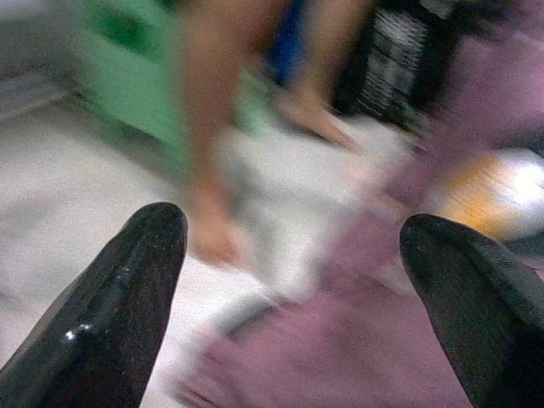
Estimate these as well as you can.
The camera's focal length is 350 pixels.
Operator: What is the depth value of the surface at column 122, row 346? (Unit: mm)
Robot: 62
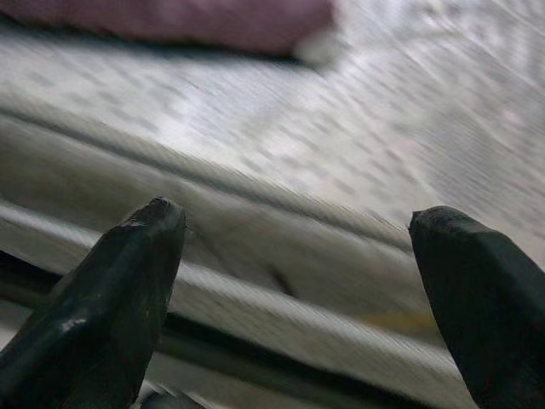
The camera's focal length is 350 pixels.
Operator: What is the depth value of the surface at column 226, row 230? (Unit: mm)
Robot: 198
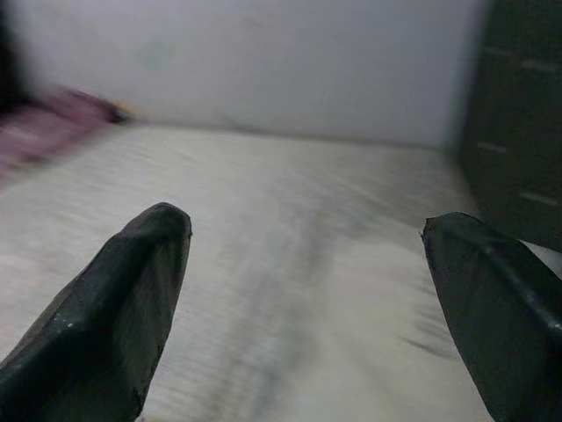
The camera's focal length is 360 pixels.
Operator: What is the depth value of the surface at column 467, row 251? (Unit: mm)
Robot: 80
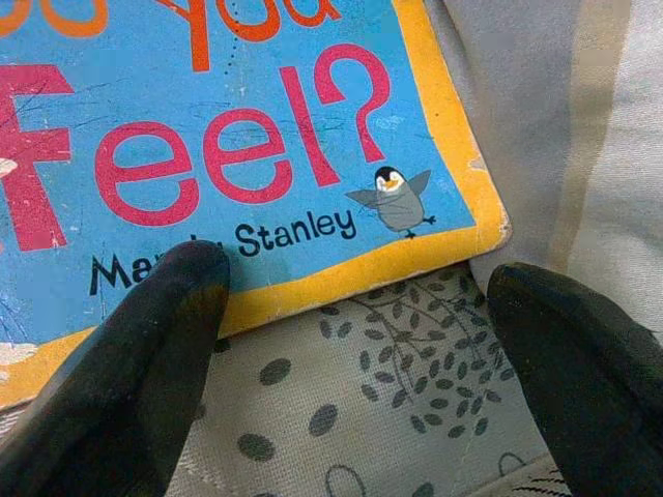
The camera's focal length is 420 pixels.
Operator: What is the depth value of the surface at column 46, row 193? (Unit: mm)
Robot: 97
